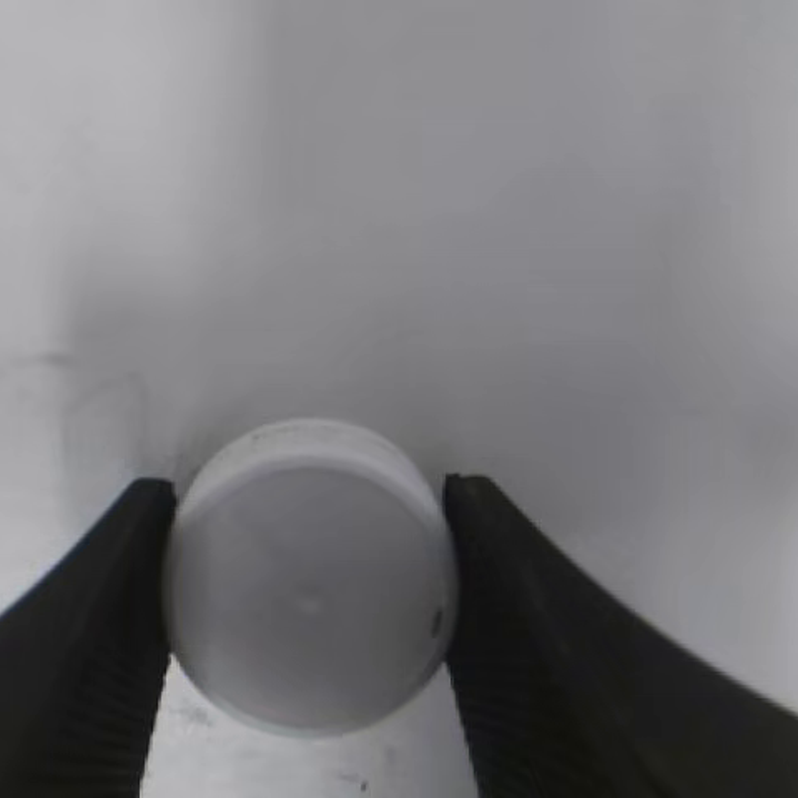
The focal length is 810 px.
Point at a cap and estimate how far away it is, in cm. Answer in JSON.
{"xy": [308, 577], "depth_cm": 10.2}
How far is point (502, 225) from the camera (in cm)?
11.4
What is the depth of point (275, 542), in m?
0.102
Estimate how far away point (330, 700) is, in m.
0.104
